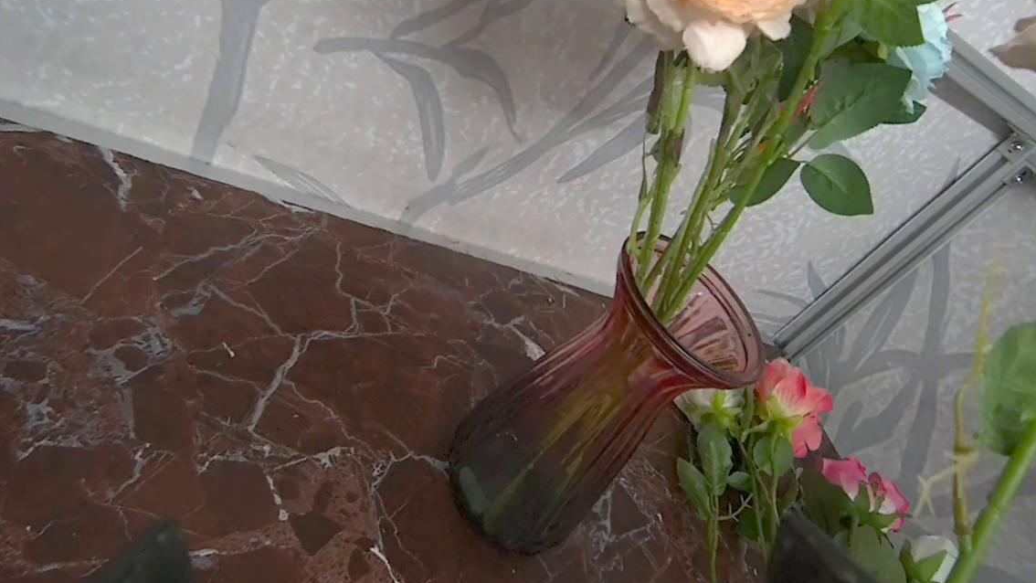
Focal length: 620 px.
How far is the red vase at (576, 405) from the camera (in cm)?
40.9
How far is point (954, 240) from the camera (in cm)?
76.4
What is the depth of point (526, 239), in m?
0.698
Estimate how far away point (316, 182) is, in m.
0.593
